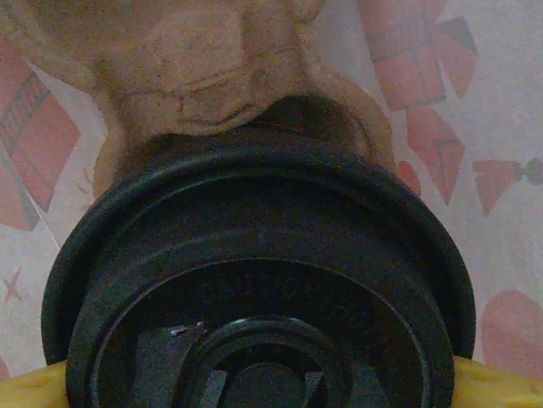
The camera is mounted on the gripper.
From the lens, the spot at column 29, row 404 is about 6.8 centimeters away.
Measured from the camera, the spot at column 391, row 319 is 7.1 centimeters away.
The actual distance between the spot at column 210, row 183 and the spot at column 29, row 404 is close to 4.7 centimeters.
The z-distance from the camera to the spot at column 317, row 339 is 6.9 centimeters.
